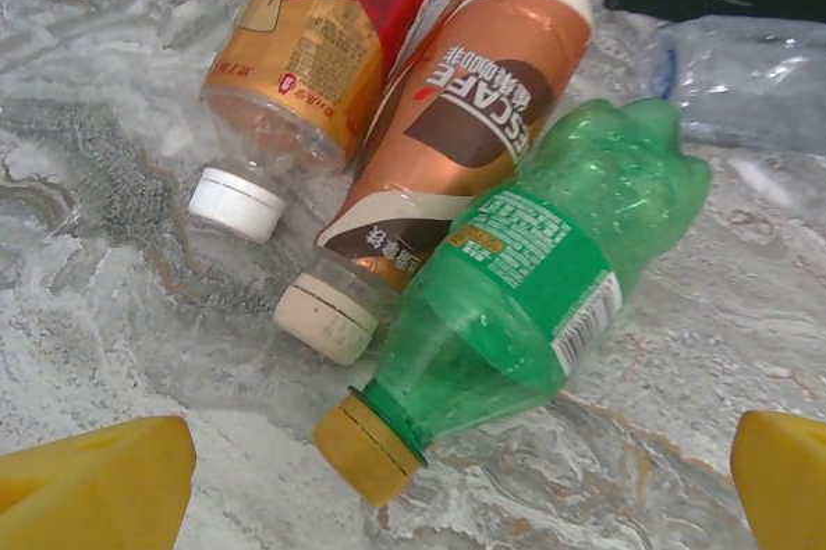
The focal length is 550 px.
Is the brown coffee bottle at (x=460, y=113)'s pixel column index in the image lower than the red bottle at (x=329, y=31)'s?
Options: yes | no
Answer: no
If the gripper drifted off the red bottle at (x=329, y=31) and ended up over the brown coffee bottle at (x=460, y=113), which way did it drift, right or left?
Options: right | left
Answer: right
